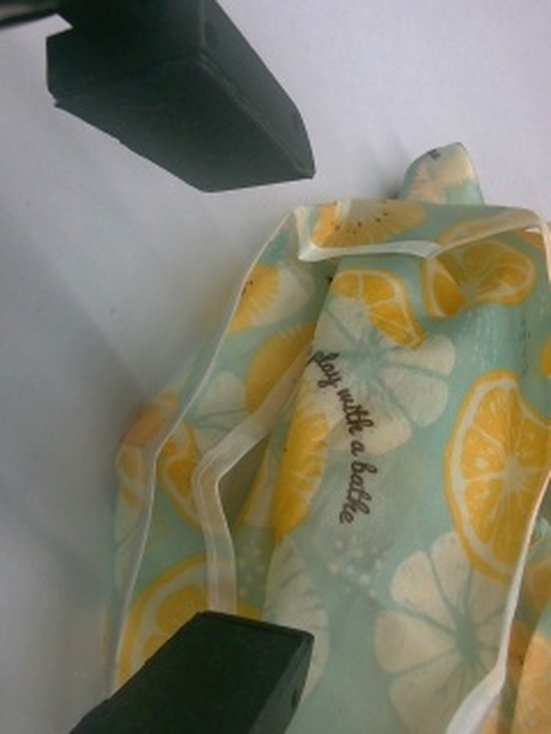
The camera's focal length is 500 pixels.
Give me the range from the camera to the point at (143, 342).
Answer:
13.3 cm
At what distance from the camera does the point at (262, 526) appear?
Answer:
11.6 cm
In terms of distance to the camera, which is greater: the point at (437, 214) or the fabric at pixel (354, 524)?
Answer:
the point at (437, 214)
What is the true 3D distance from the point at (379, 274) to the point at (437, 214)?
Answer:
4.1 cm
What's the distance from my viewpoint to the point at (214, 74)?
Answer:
6.5 cm
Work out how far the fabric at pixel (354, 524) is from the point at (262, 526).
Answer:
2.2 cm
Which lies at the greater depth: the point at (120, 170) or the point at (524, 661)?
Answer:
the point at (524, 661)
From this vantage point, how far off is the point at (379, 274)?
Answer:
13.8 cm
